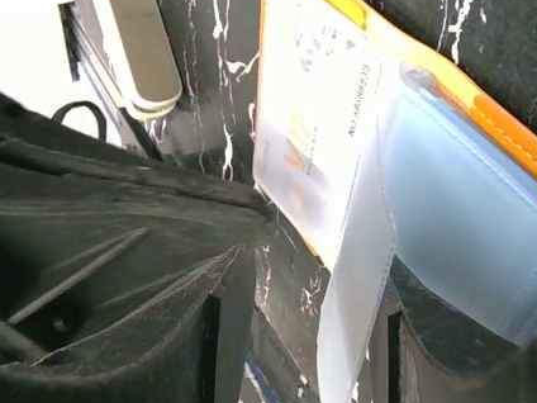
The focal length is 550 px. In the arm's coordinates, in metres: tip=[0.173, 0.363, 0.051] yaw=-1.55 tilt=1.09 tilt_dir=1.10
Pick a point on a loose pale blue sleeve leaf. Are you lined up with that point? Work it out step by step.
Loose pale blue sleeve leaf: at (361, 300)
Where the gripper would land, going straight down: (372, 234)
Error right in the image ≈ 0.003 m
Error up in the image ≈ -0.019 m
Image right, in the arm's axes = (cos(yaw), sin(yaw)) = (cos(-1.55), sin(-1.55)) = (0.021, -1.000)
Image up, in the arm's axes = (-sin(yaw), cos(yaw)) = (1.000, 0.021)
Move = error right * image right + error up * image up = 0.003 * (0.021, -1.000) + (-0.019) * (1.000, 0.021) = (-0.019, -0.003) m
Target = tip + move = (0.173, 0.363) + (-0.019, -0.003) = (0.154, 0.360) m
Length of the move = sqrt((-0.019)^2 + (-0.003)^2) = 0.019 m
Lined up (within 0.02 m)? 0.019 < 0.02, so yes
